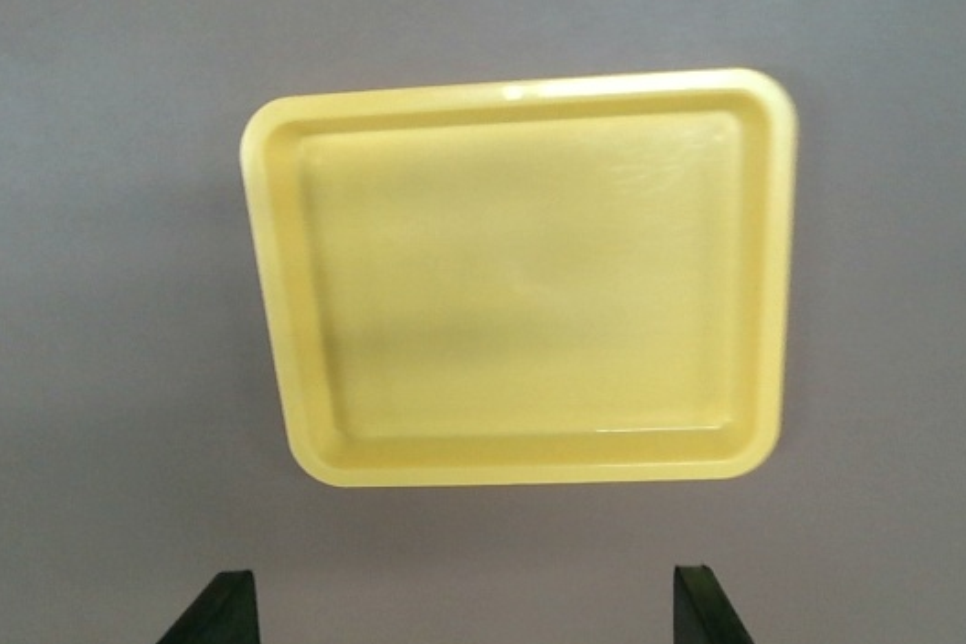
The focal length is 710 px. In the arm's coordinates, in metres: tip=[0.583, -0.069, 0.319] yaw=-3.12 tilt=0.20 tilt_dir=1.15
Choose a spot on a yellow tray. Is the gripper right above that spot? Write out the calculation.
Yellow tray: at (522, 279)
Going straight down, the gripper lands at: (532, 272)
Gap right in the picture ≈ -0.007 m
Gap up in the picture ≈ -0.005 m
Picture right, in the arm's axes = (cos(yaw), sin(yaw)) = (cos(-3.12), sin(-3.12)) = (-1.000, -0.022)
Picture up, in the arm's axes = (-sin(yaw), cos(yaw)) = (0.022, -1.000)
Move = gap right × picture right + gap up × picture up = -0.007 × (-1.000, -0.022) + (-0.005) × (0.022, -1.000) = (0.007, 0.005) m
Target = tip + move = (0.583, -0.069) + (0.007, 0.005) = (0.590, -0.064) m
Length of the move = √(0.007² + 0.005²) = 0.009 m
Lined up (within 0.02 m)? 0.009 < 0.02, so yes
